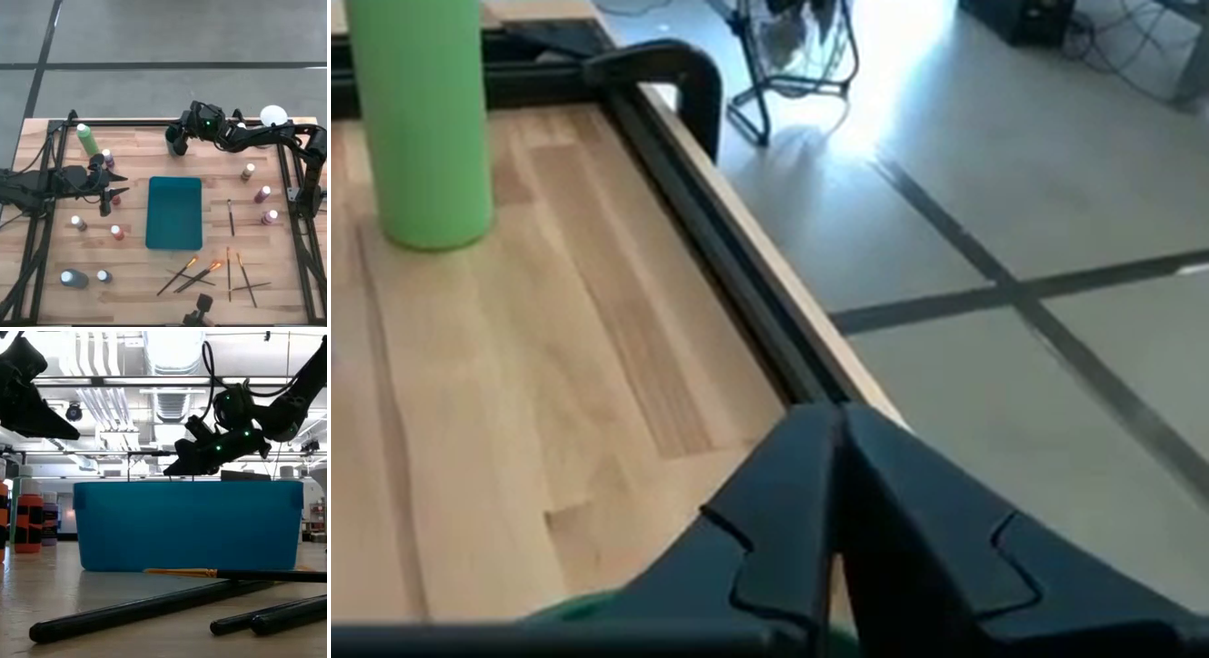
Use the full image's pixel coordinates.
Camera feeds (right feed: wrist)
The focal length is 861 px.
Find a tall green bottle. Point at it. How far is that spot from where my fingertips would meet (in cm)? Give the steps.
Where the fingertips would meet: at (852, 447), depth ≈ 10.9 cm
Tall green bottle: at (424, 59), depth ≈ 32.9 cm
Ahead = object depth - fingertip depth = 32.9 - 10.9 = 22.0 cm
Right of the fingertips ≈ -14.3 cm
Down from the fingertips ≈ -11.1 cm
Straight-line distance = √(ahead² + right² + down²) = √(22.0² + (-14.3)² + (-11.1)²) = 28.5 cm
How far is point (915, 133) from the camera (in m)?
2.508
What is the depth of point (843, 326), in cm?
175.9
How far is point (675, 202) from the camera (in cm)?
42.2
